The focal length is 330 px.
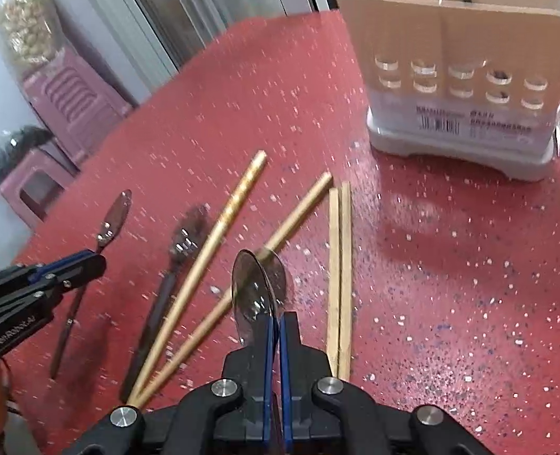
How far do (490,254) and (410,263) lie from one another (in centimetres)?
5.4

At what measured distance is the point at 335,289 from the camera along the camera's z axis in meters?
0.189

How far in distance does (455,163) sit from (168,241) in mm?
242

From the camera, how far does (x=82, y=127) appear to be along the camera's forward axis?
1.222 m

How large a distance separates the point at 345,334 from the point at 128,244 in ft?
0.717

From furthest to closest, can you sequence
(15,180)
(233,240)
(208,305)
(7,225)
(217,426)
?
(7,225)
(15,180)
(233,240)
(208,305)
(217,426)

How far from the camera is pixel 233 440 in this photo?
0.063m

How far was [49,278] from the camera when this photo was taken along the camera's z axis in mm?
182

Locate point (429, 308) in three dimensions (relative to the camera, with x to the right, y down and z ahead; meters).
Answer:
(0.085, 0.045, 0.166)

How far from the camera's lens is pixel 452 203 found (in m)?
0.199

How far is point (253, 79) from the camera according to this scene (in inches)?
15.78

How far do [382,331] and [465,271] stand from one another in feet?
0.207

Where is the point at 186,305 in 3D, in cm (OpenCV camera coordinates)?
(-6.7, 5.6, 22.2)

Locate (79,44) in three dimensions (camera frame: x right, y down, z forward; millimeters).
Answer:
(-894, -843, 1090)

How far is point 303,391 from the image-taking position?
0.253ft

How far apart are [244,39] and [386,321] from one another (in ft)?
1.816

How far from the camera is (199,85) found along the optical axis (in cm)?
45.4

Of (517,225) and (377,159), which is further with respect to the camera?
(377,159)

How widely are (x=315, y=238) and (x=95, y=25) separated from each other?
1276mm

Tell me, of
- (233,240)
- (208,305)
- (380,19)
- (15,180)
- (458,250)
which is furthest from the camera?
(15,180)

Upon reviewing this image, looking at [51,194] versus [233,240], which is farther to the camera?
[51,194]

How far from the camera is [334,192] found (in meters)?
0.229

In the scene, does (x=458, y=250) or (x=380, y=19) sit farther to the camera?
(x=458, y=250)
